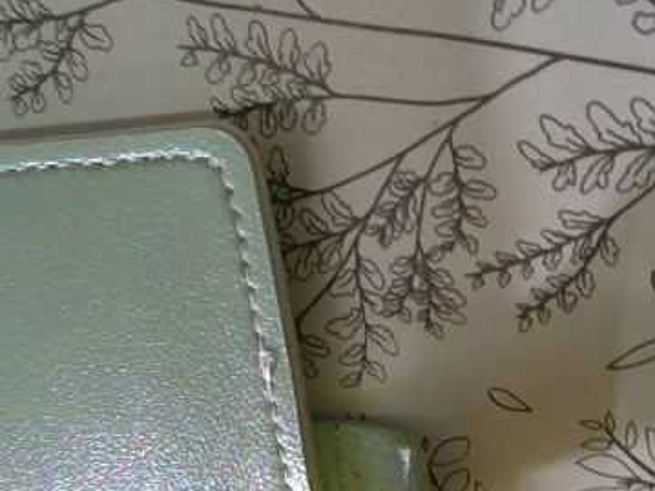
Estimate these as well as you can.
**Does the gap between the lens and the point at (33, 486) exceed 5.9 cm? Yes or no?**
Yes.

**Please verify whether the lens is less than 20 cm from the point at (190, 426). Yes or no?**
Yes.

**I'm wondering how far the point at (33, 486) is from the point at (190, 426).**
2.9 cm.

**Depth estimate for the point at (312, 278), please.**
9.1 cm.

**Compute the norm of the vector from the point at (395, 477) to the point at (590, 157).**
5.0 cm.

